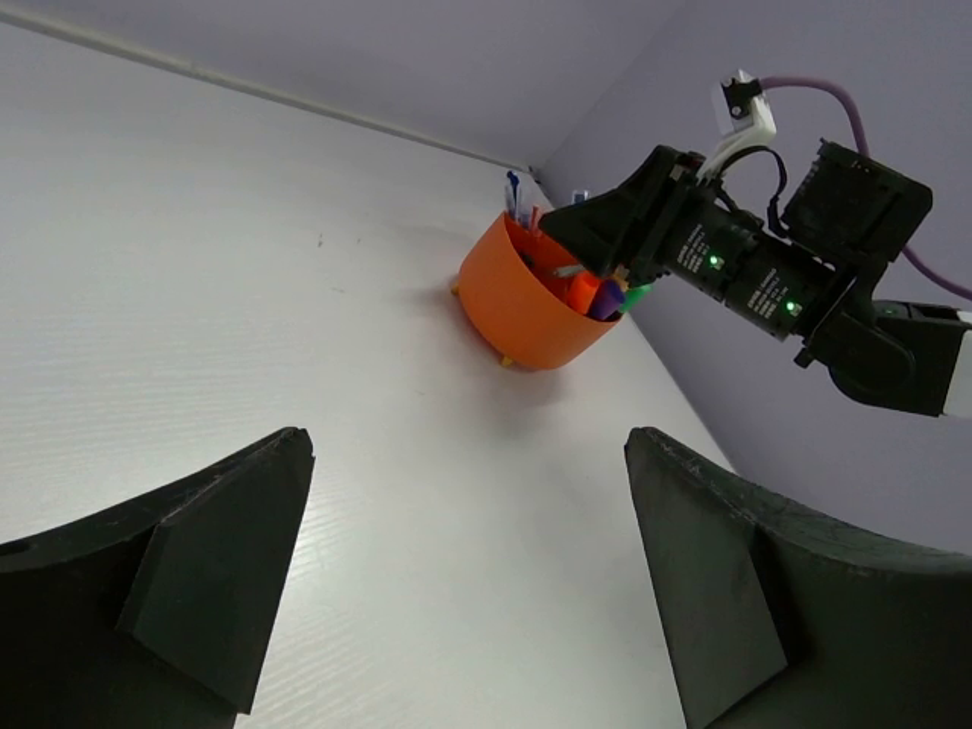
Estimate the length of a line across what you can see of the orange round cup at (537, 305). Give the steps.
Actual span ≈ 13.7 cm
Edge pixels: (476, 244), (582, 351)
Span in the image = √((582 - 476)² + (351 - 244)²) = 151 px
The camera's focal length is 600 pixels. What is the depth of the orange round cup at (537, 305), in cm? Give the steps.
Depth = focal length · actual span / span in the image = 600 · 13.7 / 151 = 54.4 cm
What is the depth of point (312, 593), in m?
0.32
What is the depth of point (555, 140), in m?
0.93
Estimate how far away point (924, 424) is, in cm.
66.6
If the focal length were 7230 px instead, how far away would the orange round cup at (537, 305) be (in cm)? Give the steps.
Depth = focal length · actual span / span in the image = 7230 · 13.7 / 151 = 656.0 cm
